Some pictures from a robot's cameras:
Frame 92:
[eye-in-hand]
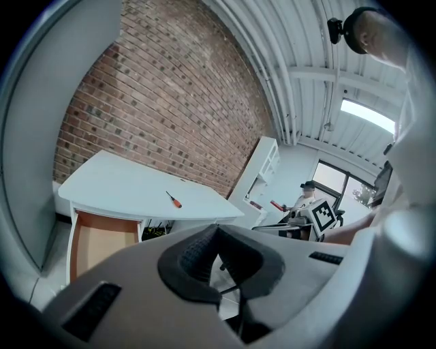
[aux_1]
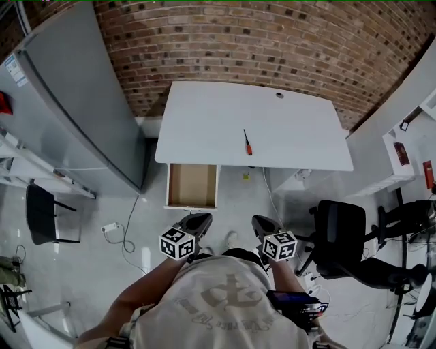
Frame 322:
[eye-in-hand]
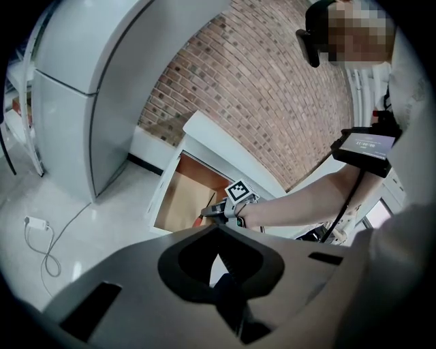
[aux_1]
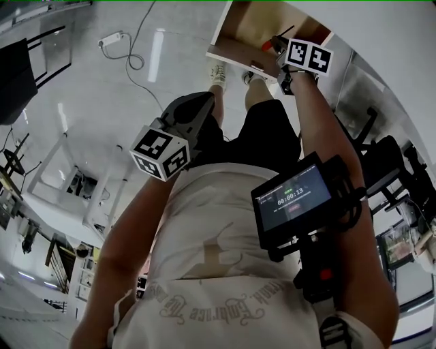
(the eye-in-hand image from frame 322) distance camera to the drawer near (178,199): 410 mm
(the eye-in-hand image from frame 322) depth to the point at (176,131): 816 mm
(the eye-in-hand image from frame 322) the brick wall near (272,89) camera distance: 660 mm
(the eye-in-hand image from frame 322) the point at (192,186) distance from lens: 493 mm
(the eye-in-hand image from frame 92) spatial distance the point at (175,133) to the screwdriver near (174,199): 627 mm
